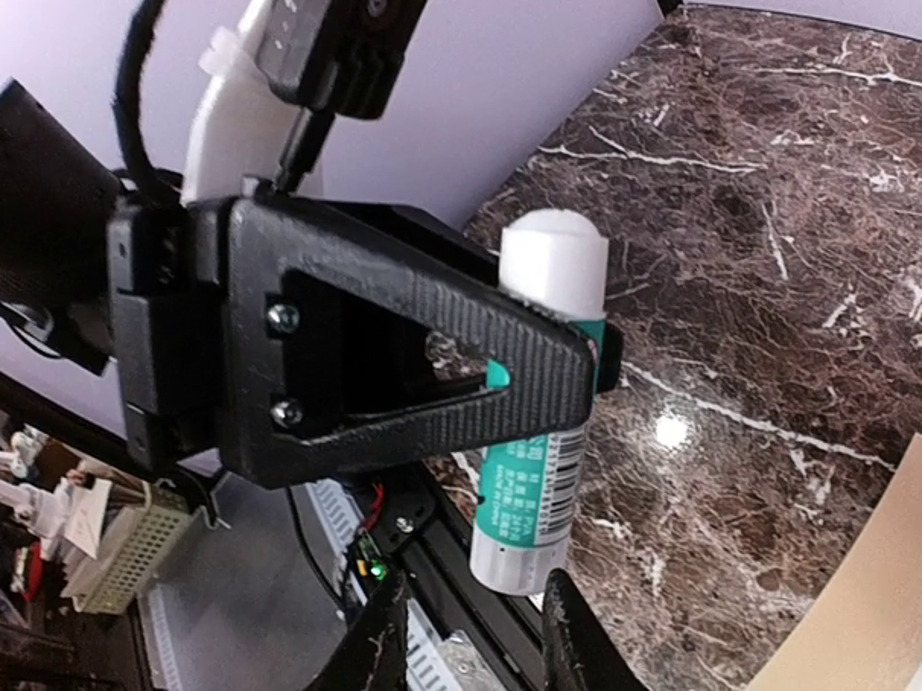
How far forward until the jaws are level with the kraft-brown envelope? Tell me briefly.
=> About 0.069 m, forward only.
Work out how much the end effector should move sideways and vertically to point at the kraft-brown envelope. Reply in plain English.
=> Needs 0.257 m right and 0.143 m down to point at the kraft-brown envelope.
